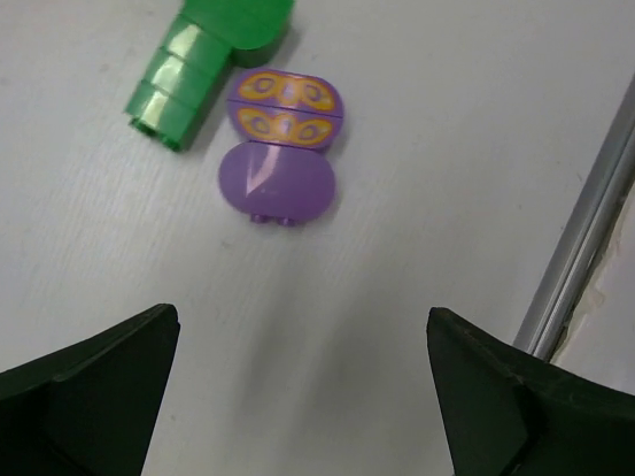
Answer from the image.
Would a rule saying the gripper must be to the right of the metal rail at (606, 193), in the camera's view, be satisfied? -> no
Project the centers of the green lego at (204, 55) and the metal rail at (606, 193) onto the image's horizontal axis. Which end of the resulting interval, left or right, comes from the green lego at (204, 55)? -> left
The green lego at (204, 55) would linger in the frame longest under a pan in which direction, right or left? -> left
